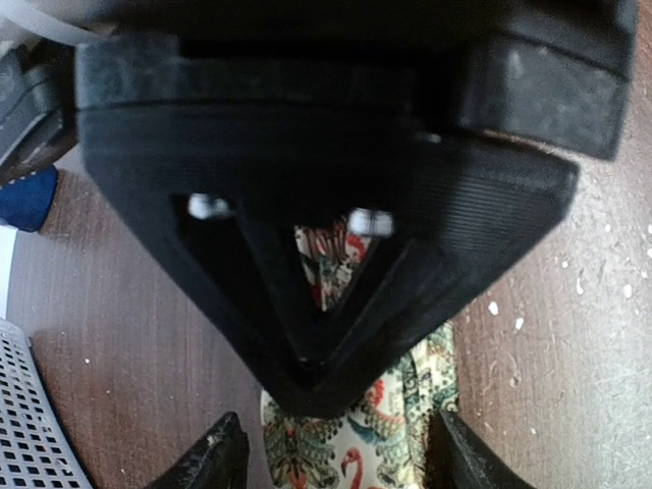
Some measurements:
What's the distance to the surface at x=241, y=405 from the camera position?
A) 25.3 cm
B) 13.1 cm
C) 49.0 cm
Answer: B) 13.1 cm
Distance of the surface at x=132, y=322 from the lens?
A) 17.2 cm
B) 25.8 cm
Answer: A) 17.2 cm
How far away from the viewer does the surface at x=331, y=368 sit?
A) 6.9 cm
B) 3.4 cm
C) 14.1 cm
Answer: A) 6.9 cm
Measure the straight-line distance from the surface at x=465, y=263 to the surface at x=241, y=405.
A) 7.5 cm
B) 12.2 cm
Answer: B) 12.2 cm
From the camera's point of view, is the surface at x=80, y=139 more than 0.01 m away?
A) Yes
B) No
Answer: A) Yes
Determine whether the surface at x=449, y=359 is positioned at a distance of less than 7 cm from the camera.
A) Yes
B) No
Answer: B) No
